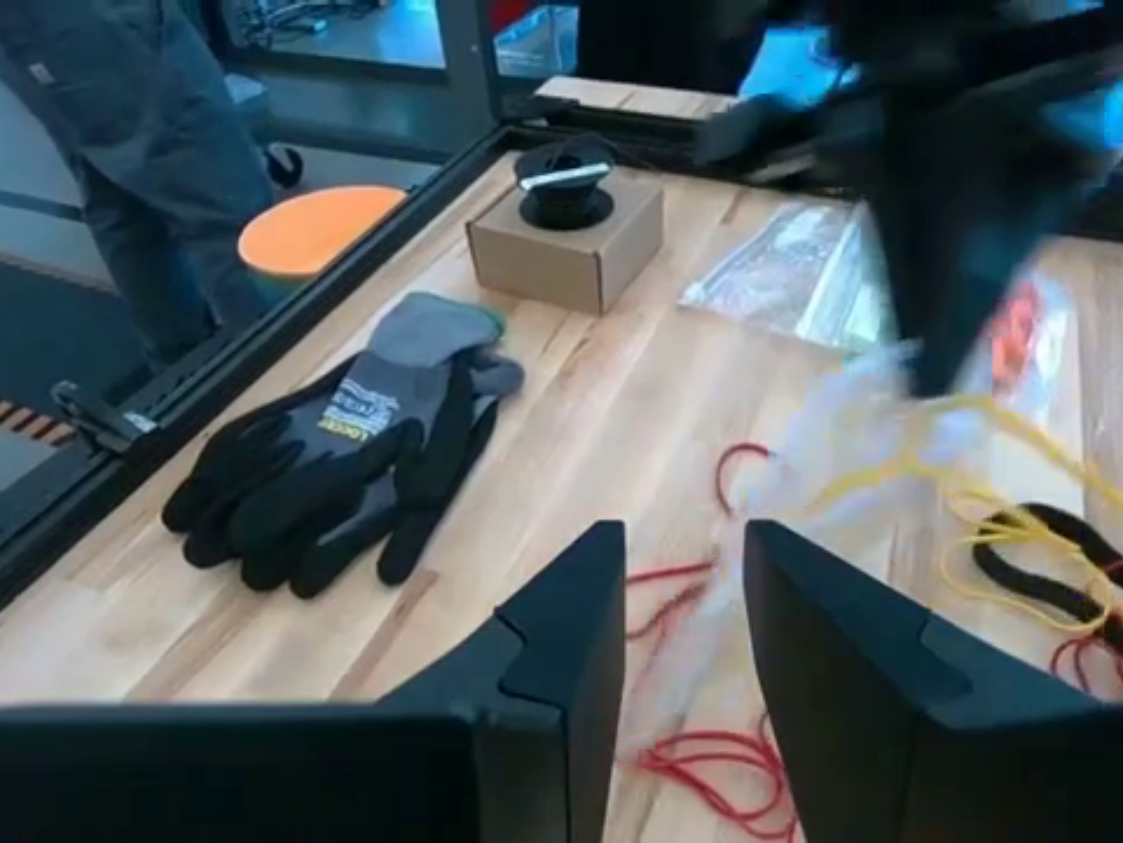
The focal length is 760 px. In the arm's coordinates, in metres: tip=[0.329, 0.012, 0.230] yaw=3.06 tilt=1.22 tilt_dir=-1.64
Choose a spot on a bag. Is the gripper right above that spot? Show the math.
Bag: at (897, 422)
Spot straight below the gripper: below the image
Offset right in the image ≈ 0.145 m
Offset up in the image ≈ 0.273 m
Image right, in the arm's axes = (cos(yaw), sin(yaw)) = (cos(3.06), sin(3.06)) = (-0.997, 0.082)
Image up, in the arm's axes = (-sin(yaw), cos(yaw)) = (-0.082, -0.997)
Move = offset right × image right + offset up × image up = 0.145 × (-0.997, 0.082) + 0.273 × (-0.082, -0.997) = (-0.167, -0.260) m
Goal = tip + move = (0.329, 0.012) + (-0.167, -0.260) = (0.162, -0.248) m
Length of the move = √((-0.167)² + (-0.260)²) = 0.309 m
Lined up (within 0.02 m)? 0.309 ≥ 0.02, so no
